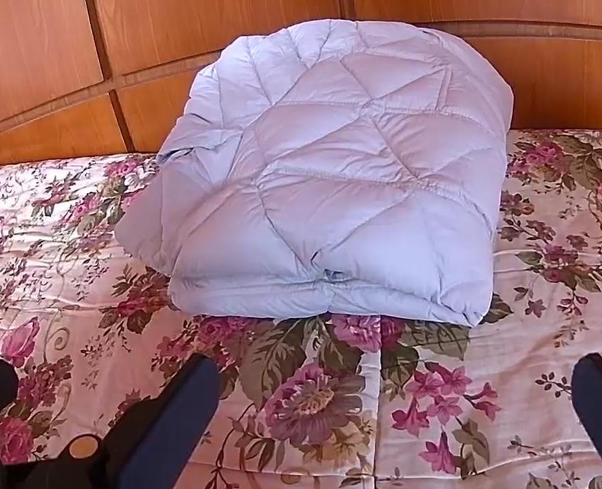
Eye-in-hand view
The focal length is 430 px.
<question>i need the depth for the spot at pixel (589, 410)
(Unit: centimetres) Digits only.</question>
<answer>8.0</answer>
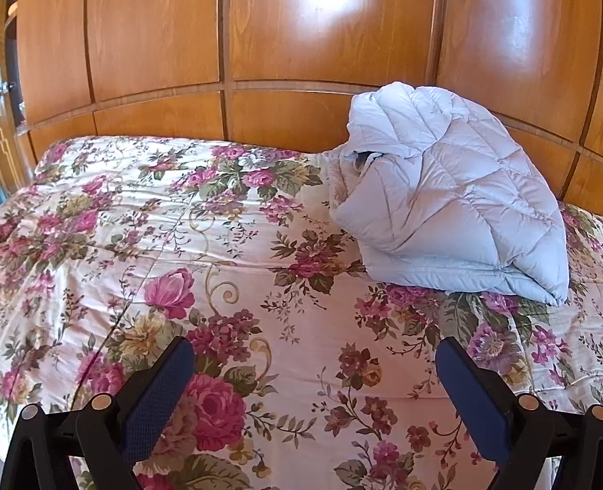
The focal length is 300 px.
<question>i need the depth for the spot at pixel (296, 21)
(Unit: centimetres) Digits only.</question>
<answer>41.7</answer>
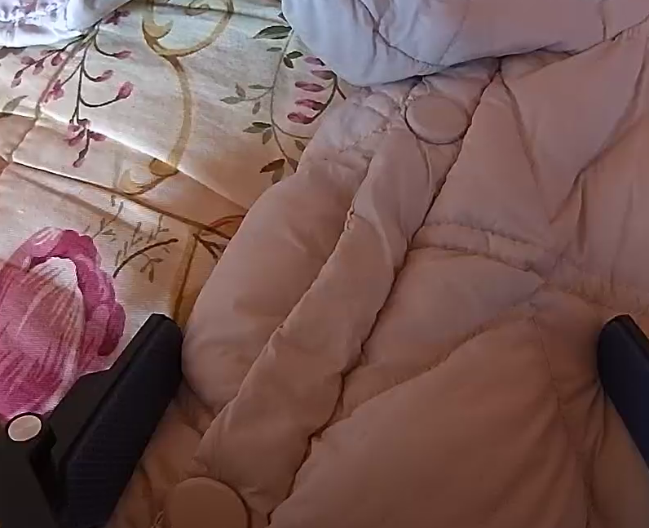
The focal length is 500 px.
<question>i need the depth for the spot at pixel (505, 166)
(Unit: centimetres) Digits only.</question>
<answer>9.7</answer>
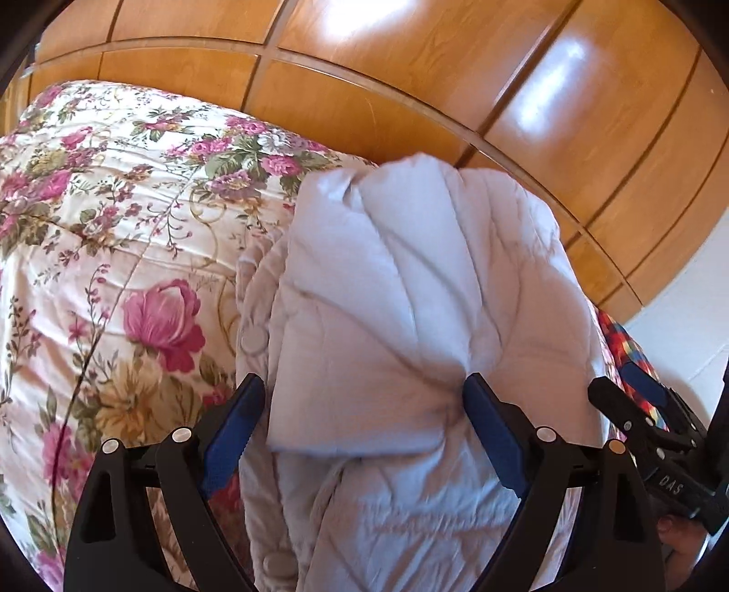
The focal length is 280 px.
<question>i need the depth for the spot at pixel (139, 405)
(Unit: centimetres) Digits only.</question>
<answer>10.6</answer>
